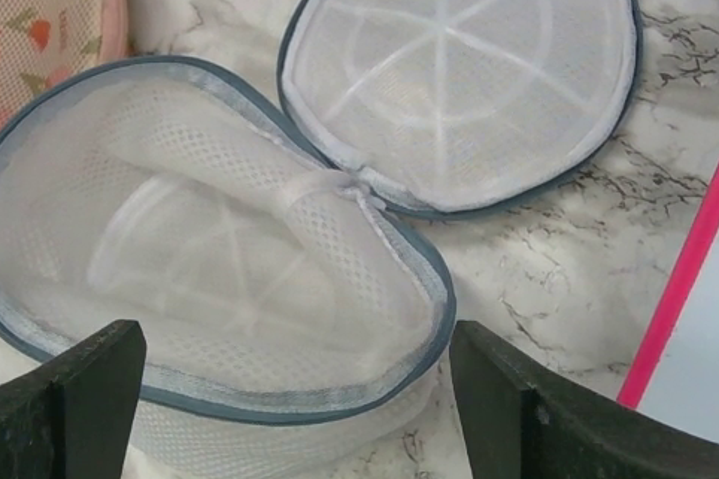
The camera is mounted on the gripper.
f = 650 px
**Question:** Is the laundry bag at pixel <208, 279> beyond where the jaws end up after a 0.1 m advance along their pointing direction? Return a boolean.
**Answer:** False

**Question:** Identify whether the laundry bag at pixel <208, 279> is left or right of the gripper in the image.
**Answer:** Left

